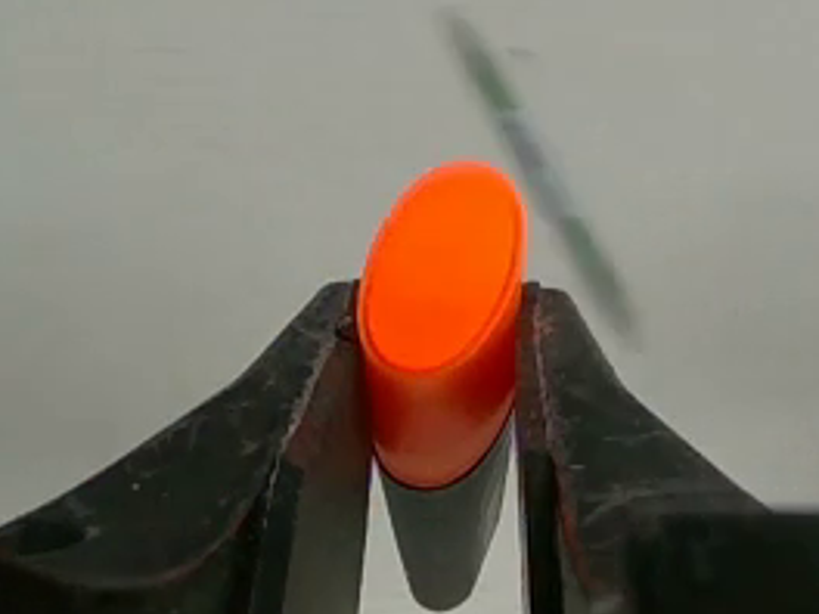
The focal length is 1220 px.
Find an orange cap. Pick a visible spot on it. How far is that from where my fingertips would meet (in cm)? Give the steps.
Where the fingertips would meet: pixel (447, 316), depth ≈ 14.9 cm
Orange cap: pixel (442, 274), depth ≈ 12.8 cm
Ahead = object depth - fingertip depth = 12.8 - 14.9 = -2.1 cm
Right of the fingertips ≈ 0.0 cm
Down from the fingertips ≈ -0.7 cm
Straight-line distance = sqrt(ahead^2 + right^2 + down^2) = sqrt((-2.1)^2 + 0.0^2 + (-0.7)^2) = 2.2 cm
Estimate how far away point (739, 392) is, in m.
0.437
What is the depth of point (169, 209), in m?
0.431
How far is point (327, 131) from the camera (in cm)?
45.5
